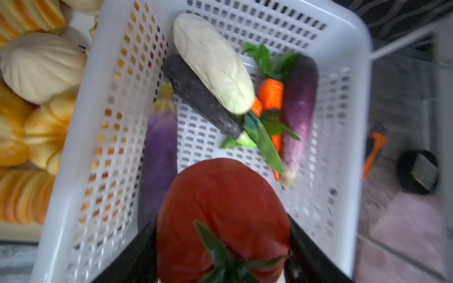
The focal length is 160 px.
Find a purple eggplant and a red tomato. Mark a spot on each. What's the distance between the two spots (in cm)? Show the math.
Purple eggplant: at (159, 169), depth ≈ 18.1 cm
Red tomato: at (217, 193), depth ≈ 7.0 cm
Offset across the image ≈ 7.2 cm
Depth offset = 18.1 - 7.0 = 11.1 cm
Distance = sqrt(offset across the image^2 + depth offset^2) = sqrt(7.2^2 + 11.1^2) = 13.2 cm
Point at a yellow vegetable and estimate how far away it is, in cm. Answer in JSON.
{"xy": [46, 126], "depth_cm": 15.8}
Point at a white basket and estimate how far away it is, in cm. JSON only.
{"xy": [316, 28], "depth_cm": 19.0}
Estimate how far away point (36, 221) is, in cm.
17.0
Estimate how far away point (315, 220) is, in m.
0.186
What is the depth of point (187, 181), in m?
0.076
